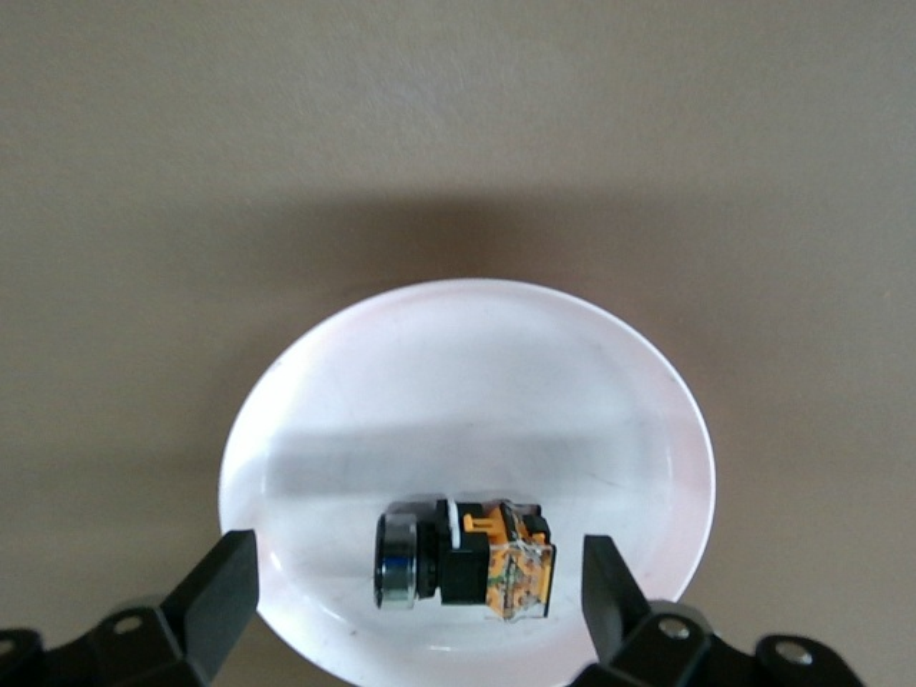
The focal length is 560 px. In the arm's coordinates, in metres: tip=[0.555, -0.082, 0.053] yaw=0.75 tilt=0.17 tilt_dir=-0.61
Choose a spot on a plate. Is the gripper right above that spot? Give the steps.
Plate: at (460, 378)
Spot straight below the gripper: (427, 457)
Offset right in the image ≈ 0.013 m
Offset up in the image ≈ 0.033 m
Image right, in the arm's axes = (cos(yaw), sin(yaw)) = (cos(0.75), sin(0.75)) = (0.732, 0.682)
Image up, in the arm's axes = (-sin(yaw), cos(yaw)) = (-0.682, 0.732)
Move = offset right × image right + offset up × image up = 0.013 × (0.732, 0.682) + 0.033 × (-0.682, 0.732) = (-0.013, 0.033) m
Target = tip + move = (0.555, -0.082) + (-0.013, 0.033) = (0.542, -0.049) m
Length of the move = √((-0.013)² + 0.033²) = 0.035 m
Lined up (within 0.02 m)? 0.035 ≥ 0.02, so no
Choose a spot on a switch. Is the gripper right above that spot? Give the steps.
Switch: at (465, 556)
Spot straight below the gripper: (427, 457)
Offset right in the image ≈ 0.014 m
Offset up in the image ≈ -0.025 m
Image right, in the arm's axes = (cos(yaw), sin(yaw)) = (cos(0.75), sin(0.75)) = (0.732, 0.682)
Image up, in the arm's axes = (-sin(yaw), cos(yaw)) = (-0.682, 0.732)
Move = offset right × image right + offset up × image up = 0.014 × (0.732, 0.682) + (-0.025) × (-0.682, 0.732) = (0.027, -0.009) m
Target = tip + move = (0.555, -0.082) + (0.027, -0.009) = (0.582, -0.091) m
Length of the move = √(0.027² + (-0.009)²) = 0.028 m
Lined up (within 0.02 m)? 0.028 ≥ 0.02, so no
